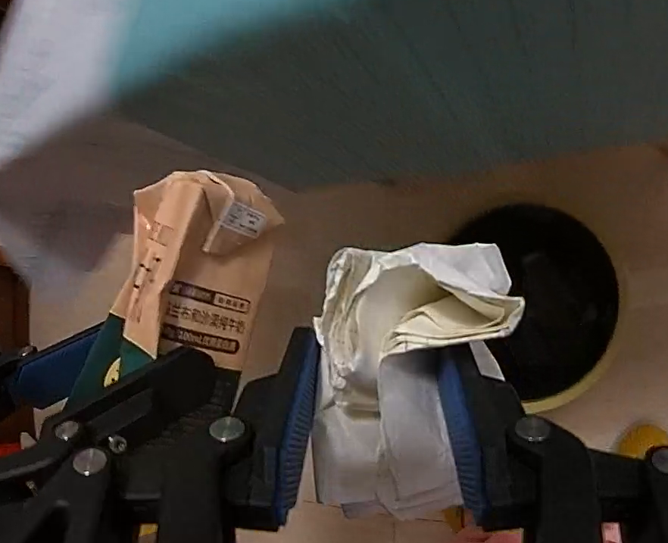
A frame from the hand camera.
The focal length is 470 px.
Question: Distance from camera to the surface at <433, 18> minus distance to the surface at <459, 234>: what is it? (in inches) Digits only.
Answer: -15.5

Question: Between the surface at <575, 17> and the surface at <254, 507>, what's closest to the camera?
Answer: surface at <254, 507>

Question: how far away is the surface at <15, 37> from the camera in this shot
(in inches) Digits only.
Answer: 10.5

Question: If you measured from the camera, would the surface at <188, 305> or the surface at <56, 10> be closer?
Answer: surface at <188, 305>

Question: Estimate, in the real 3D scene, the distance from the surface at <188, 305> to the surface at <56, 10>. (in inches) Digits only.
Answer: 9.3

